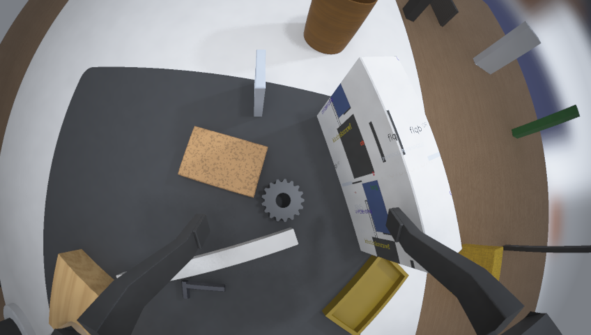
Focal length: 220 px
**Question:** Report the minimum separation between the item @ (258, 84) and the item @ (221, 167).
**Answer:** 0.03 meters.

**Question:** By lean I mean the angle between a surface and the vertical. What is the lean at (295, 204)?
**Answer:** 90 deg.

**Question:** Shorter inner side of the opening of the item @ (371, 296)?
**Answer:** 0.04 meters.

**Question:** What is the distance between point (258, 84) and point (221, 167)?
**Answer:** 0.07 meters.

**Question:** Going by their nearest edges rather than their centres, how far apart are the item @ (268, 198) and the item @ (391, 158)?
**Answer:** 0.04 meters.

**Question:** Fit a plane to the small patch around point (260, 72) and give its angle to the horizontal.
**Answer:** 1 deg.

